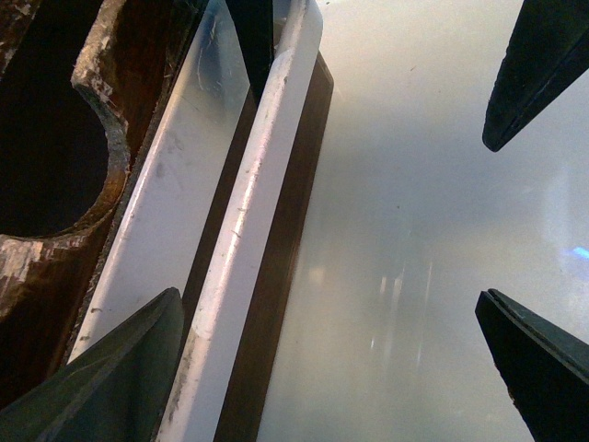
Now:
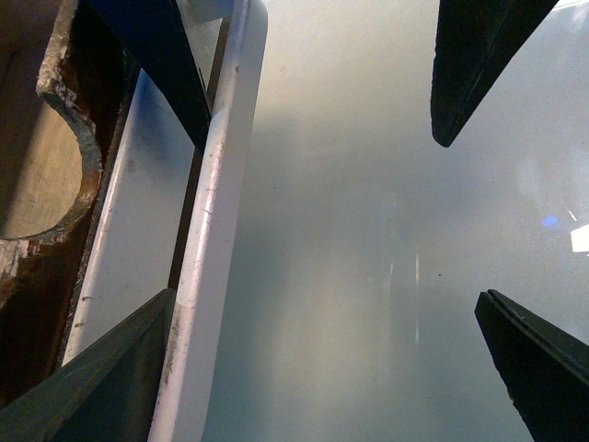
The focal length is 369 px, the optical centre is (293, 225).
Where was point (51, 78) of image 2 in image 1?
moved
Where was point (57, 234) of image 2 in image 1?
on the gripper
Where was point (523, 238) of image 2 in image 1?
out of view
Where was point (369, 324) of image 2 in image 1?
hidden
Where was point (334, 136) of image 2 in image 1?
[519, 160]
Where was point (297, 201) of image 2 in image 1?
[465, 230]
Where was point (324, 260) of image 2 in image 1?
hidden
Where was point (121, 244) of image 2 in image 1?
moved
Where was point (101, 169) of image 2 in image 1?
moved
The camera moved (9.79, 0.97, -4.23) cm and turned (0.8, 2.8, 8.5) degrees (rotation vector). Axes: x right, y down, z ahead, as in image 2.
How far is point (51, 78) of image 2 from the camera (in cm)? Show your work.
In image 1: it moved, so can't triangulate
Estimated depth ≈ 8.6 cm
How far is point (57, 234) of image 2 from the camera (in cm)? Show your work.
In image 1: it moves with the camera, so can't triangulate
Estimated depth ≈ 9.1 cm
